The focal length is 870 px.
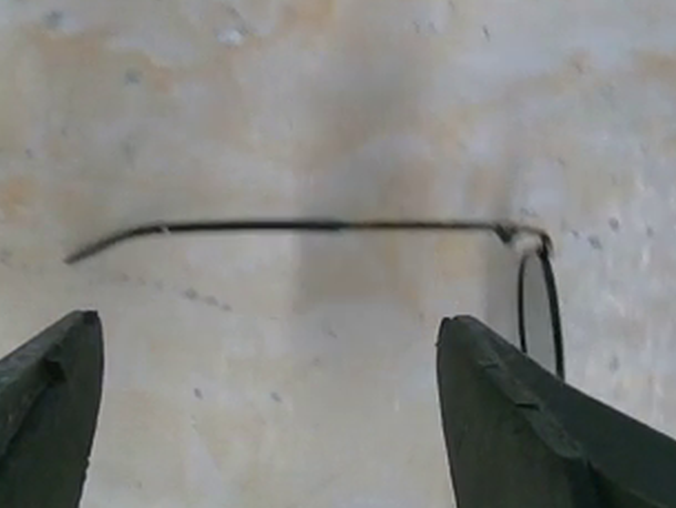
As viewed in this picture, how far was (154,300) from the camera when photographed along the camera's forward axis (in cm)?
26.9

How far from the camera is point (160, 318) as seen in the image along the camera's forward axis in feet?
0.885

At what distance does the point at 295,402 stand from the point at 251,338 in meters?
0.024

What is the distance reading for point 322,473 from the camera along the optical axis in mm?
271

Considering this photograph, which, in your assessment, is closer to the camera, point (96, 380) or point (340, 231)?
point (96, 380)

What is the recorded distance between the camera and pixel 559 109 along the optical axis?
0.249m

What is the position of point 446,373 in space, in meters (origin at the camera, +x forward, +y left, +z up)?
(0.140, -0.017, -0.019)

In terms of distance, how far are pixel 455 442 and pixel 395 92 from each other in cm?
14.0

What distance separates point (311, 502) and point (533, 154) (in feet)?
0.411

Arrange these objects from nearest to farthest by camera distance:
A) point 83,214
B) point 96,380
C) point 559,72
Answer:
point 96,380
point 559,72
point 83,214

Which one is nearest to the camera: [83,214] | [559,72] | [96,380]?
[96,380]

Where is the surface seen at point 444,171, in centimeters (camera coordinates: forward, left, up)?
(25.4, -3.1, 2.4)

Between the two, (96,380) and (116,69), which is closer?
(96,380)

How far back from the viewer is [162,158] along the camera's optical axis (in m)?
0.263

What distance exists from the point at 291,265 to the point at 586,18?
11.0 cm

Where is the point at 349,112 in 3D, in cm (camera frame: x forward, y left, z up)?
(25.5, -0.3, 4.2)

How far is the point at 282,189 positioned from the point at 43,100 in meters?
0.080

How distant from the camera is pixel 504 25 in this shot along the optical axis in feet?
0.811

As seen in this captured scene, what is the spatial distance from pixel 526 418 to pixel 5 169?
0.707 feet

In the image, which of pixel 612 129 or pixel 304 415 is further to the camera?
pixel 304 415

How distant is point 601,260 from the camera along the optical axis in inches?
9.97

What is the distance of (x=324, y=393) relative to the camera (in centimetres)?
26.7

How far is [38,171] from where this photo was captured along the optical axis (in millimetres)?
268
